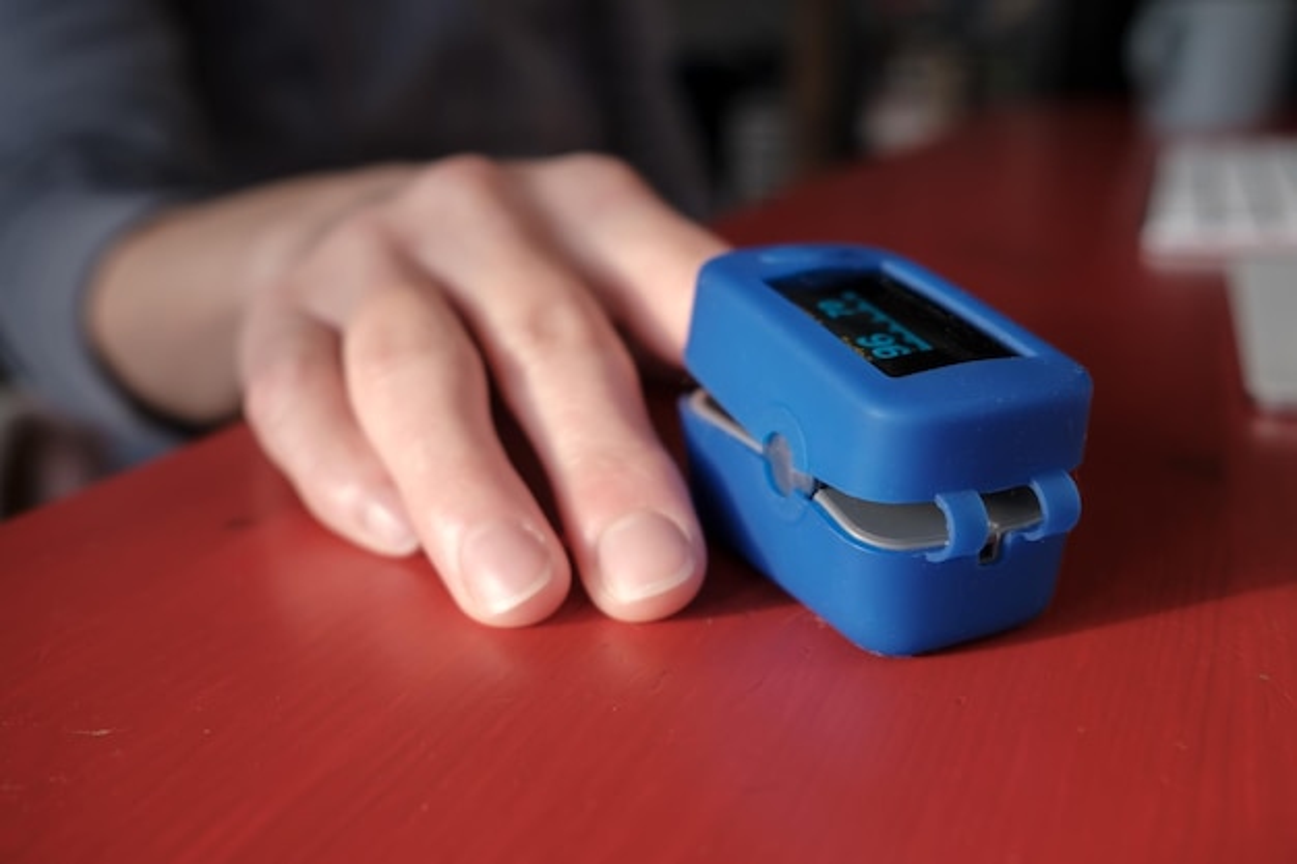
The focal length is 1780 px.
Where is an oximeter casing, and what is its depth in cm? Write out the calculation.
Pixel: (879, 444)
Edge pixels: (701, 274), (1049, 597)
Size in the image = sqrt((1049 - 701)^2 + (597 - 274)^2) = 475 px
Real size: about 6.0 cm
Distance from the camera = focal length * real size / size in the image = 1780 * 6.0 / 475 = 22.5 cm
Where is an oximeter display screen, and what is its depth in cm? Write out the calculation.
Pixel: (887, 320)
Edge pixels: (769, 280), (1012, 355)
Size in the image = sqrt((1012 - 769)^2 + (355 - 280)^2) = 254 px
Real size: about 3.4 cm
Distance from the camera = focal length * real size / size in the image = 1780 * 3.4 / 254 = 23.8 cm
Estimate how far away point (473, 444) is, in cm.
24.5
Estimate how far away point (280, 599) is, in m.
0.25
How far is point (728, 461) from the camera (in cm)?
24.5
